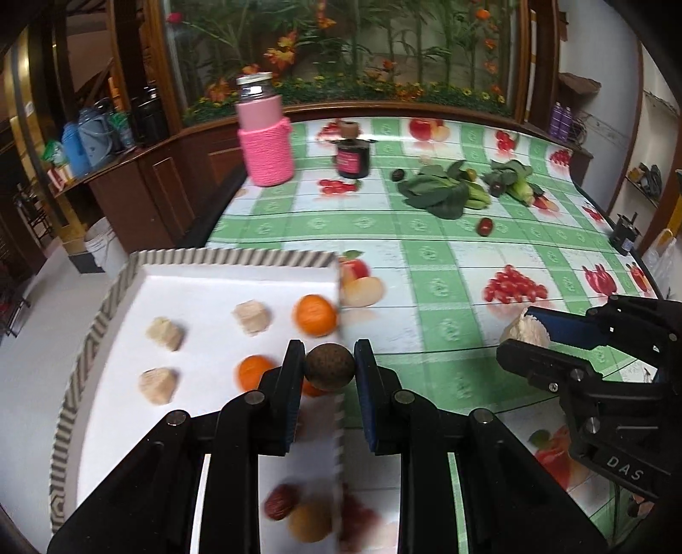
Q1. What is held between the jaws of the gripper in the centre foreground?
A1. A round brown object

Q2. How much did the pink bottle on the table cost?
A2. The photo doesn't show what the pink bottle cost, so I can't tell.

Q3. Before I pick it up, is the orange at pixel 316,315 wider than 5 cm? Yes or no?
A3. No

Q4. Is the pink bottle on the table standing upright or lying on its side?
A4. Standing upright

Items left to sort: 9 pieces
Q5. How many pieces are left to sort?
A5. There are 9 pieces left to sort.

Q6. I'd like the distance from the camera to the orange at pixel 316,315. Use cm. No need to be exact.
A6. Around 19 cm

